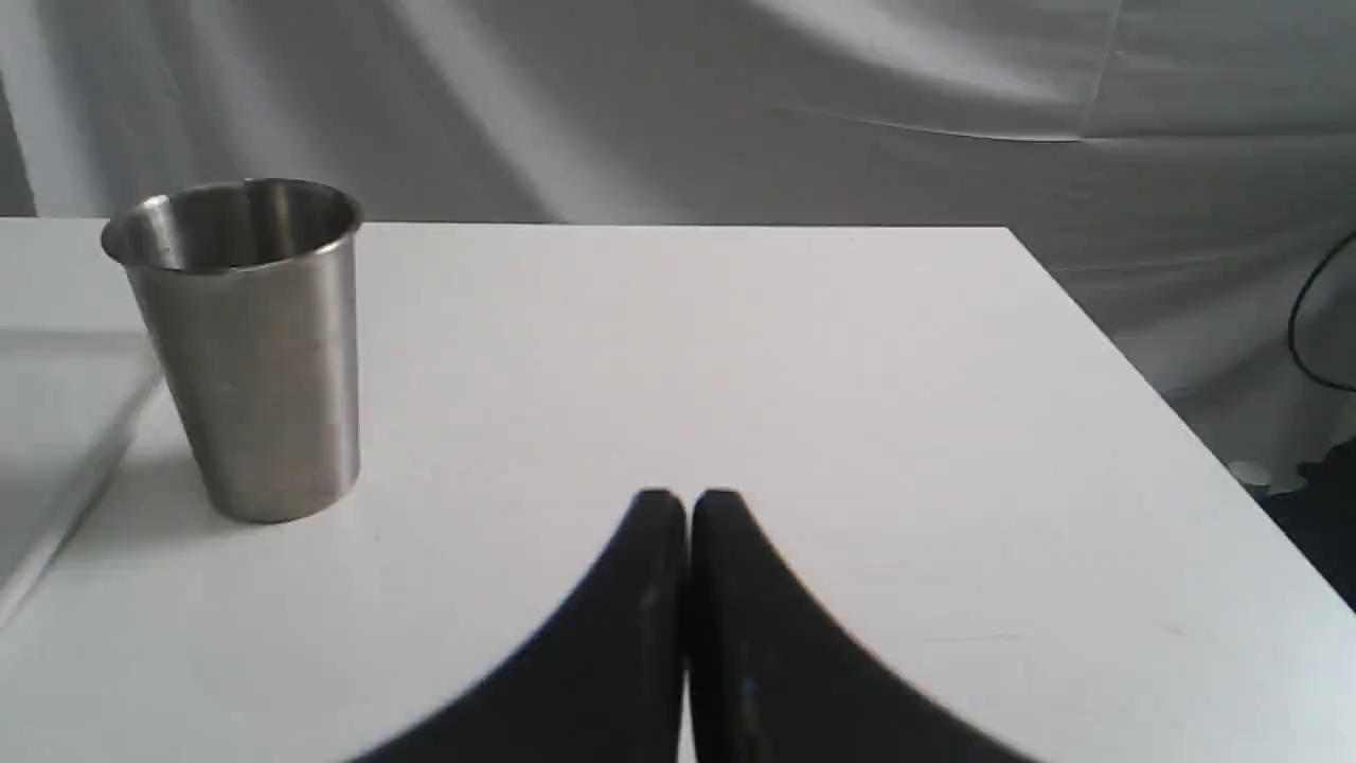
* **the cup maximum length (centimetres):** 13.3
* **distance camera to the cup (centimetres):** 33.9
